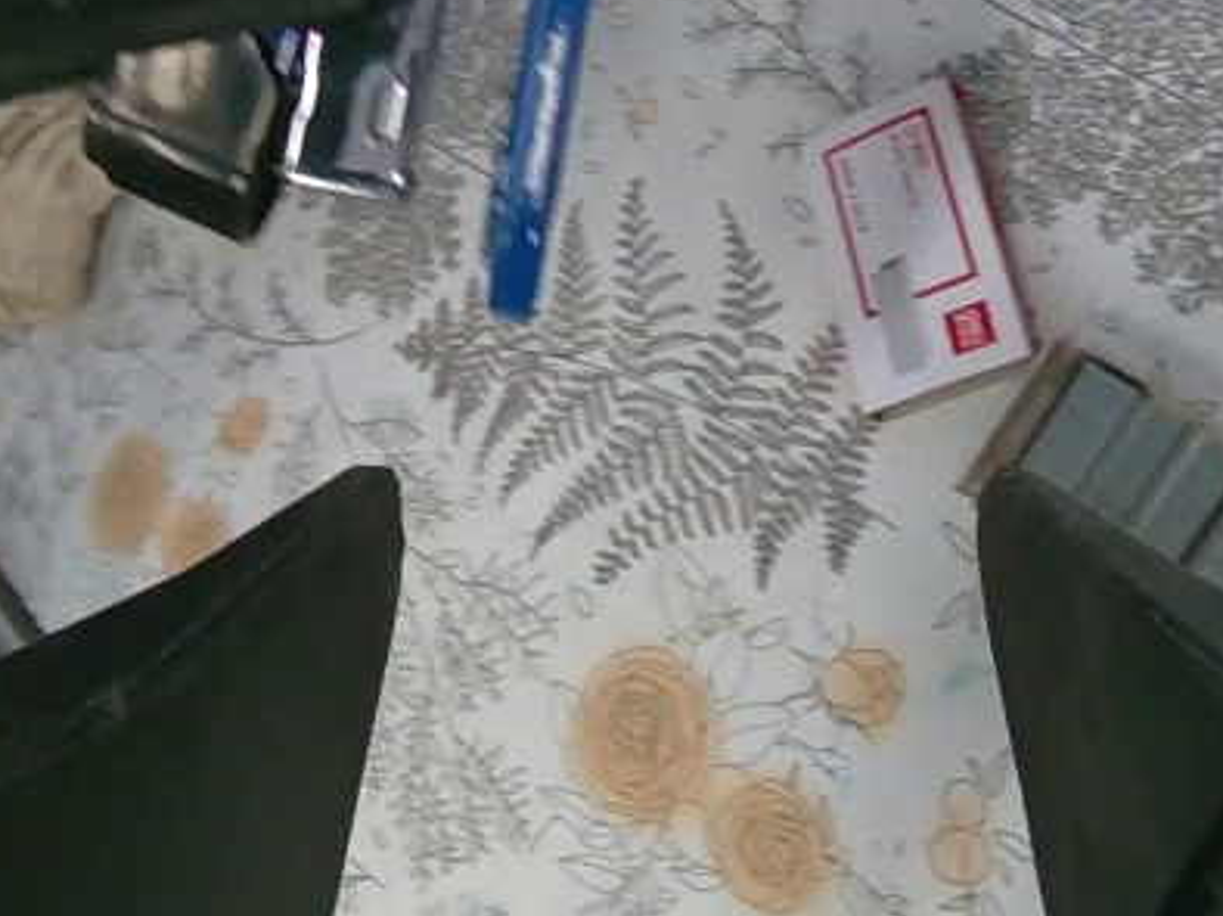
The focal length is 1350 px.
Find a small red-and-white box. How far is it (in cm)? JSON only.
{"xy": [932, 321], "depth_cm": 28.6}
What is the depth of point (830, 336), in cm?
31.2
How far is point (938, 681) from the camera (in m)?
0.277
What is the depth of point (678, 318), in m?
0.336
